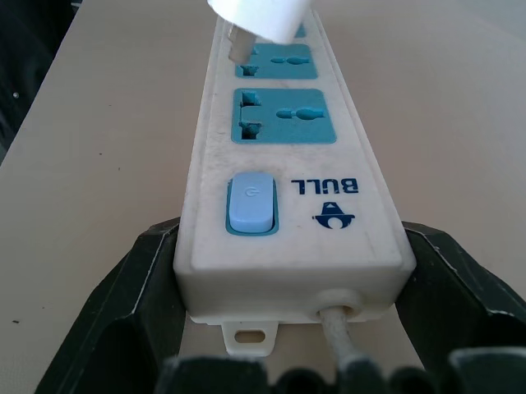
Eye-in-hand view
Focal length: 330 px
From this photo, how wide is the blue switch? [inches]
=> Probably around 0.4 inches.
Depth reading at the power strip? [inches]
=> That's 3.0 inches.
